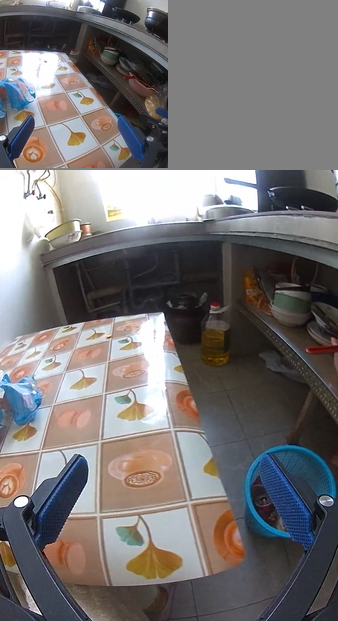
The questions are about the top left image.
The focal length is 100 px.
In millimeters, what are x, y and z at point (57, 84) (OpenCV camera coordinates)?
(-91, 3, 353)

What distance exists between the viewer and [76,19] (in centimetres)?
104.7

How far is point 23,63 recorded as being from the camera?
399 millimetres

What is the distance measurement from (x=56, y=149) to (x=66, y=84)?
0.234 metres

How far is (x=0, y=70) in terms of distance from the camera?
1.039 ft

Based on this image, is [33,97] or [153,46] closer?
[33,97]

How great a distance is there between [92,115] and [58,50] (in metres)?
1.111

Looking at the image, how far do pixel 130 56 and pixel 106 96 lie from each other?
1.837 feet

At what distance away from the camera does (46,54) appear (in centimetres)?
51.2

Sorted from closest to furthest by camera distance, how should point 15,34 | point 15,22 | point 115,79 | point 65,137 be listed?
point 65,137
point 115,79
point 15,22
point 15,34

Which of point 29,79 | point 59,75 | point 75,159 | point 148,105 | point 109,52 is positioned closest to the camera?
point 75,159

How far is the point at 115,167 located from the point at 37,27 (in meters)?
1.541

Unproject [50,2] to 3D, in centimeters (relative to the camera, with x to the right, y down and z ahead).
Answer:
(-44.2, -118.1, 108.5)

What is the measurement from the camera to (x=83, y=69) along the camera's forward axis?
4.284 feet

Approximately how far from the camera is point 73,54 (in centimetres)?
108.9

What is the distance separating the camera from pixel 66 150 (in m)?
0.186

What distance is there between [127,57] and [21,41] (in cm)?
149.0

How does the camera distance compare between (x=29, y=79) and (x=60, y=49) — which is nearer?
(x=29, y=79)

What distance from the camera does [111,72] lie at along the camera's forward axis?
84.6cm

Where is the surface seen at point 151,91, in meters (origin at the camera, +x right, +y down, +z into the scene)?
(0.481, 0.049, 0.611)

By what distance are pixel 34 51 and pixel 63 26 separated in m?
1.013

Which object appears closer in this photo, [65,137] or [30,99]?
[65,137]

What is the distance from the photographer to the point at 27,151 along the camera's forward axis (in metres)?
0.153
